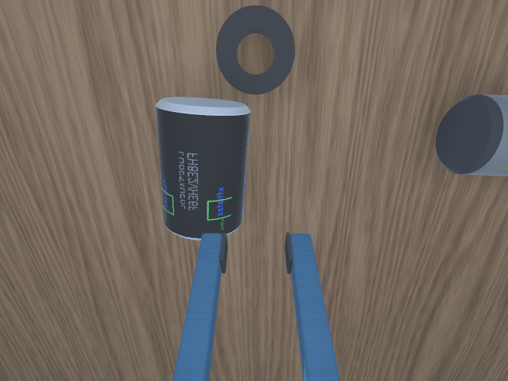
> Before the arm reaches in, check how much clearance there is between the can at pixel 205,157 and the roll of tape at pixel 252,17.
about 0.9 centimetres
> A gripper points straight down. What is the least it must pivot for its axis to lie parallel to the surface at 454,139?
about 0 degrees
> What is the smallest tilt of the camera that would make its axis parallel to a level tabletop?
about 66 degrees
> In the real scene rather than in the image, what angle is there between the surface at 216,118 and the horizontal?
about 22 degrees
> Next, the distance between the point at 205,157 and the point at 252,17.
about 11.5 centimetres
